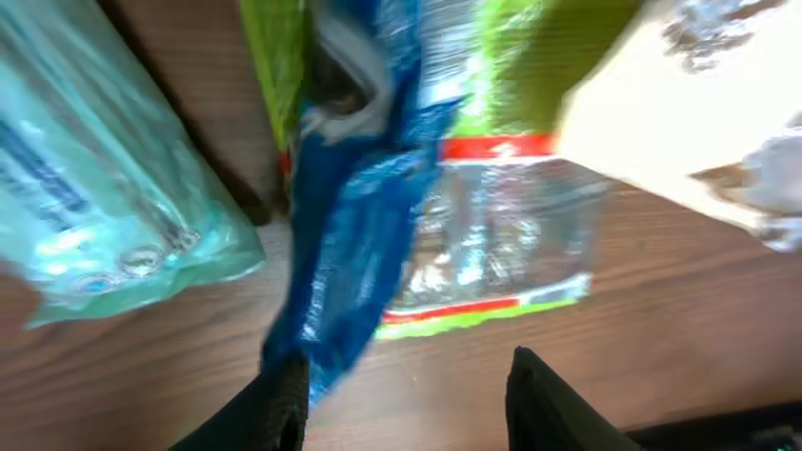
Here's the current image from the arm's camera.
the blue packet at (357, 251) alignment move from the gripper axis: 1.1 cm to the left and 1.7 cm up
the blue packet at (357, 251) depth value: 11.1 cm
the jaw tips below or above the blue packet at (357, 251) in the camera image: below
